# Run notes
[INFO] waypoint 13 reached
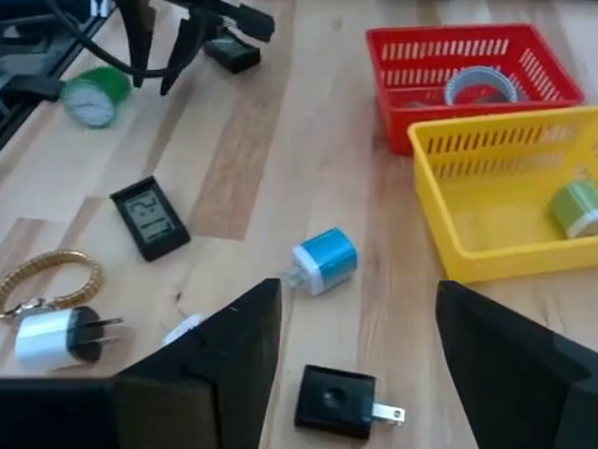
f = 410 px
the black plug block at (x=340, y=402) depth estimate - 0.204 meters
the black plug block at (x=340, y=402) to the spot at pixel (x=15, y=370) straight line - 0.197 meters
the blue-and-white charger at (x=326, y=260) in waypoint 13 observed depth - 0.256 meters
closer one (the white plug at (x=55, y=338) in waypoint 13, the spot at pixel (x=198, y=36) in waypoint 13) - The white plug at (x=55, y=338) in waypoint 13
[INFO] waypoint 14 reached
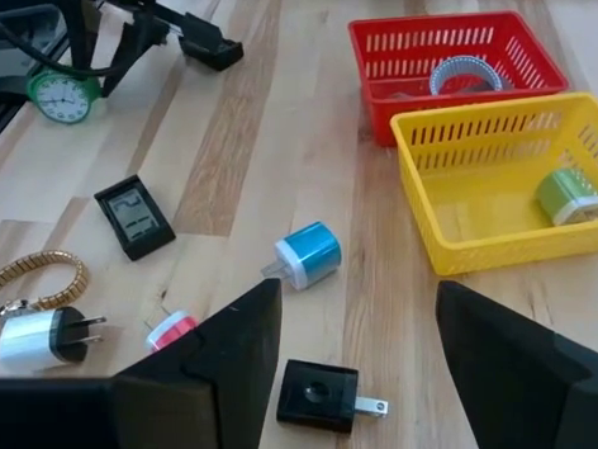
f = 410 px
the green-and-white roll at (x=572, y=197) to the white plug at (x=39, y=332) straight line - 0.341 meters
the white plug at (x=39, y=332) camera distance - 0.238 meters
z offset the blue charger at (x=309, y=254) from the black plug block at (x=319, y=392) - 0.051 meters
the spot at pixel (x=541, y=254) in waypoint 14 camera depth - 0.256 meters
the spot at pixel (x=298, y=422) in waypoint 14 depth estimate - 0.204 meters
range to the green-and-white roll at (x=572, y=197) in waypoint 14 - 0.266 meters
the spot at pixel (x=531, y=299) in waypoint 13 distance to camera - 0.263 meters
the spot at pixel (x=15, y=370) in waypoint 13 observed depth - 0.254 meters
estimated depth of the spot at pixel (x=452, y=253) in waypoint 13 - 0.239 meters
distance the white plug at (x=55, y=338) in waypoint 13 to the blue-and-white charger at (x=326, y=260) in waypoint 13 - 0.160 meters
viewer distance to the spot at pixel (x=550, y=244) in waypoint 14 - 0.242 meters
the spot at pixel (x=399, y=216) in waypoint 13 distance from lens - 0.310 meters
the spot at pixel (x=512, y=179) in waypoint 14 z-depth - 0.315 meters
